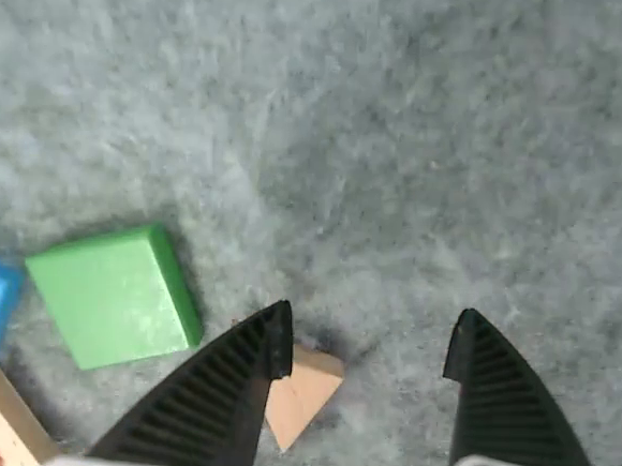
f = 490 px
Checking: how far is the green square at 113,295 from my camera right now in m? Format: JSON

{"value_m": 0.13}

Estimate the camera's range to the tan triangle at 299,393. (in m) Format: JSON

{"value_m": 0.14}

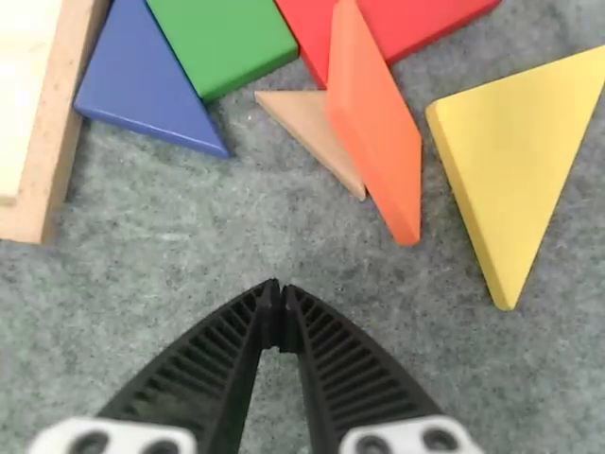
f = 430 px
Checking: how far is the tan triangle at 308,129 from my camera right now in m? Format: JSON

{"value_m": 0.13}

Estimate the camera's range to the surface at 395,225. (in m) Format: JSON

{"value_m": 0.13}

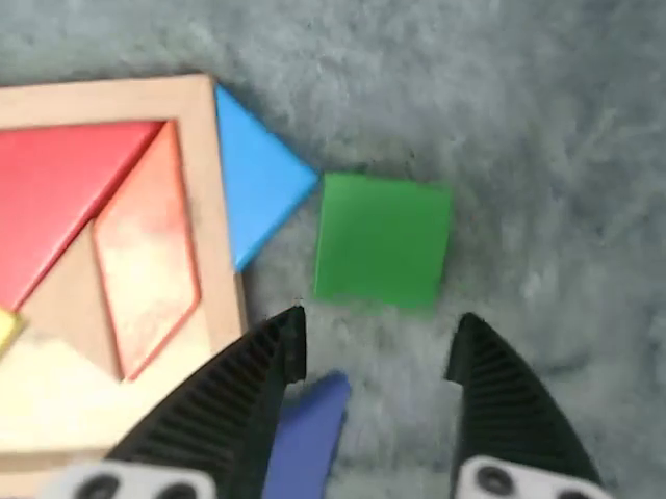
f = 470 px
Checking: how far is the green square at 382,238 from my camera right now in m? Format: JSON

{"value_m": 0.13}

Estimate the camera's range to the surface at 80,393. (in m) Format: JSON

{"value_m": 0.15}

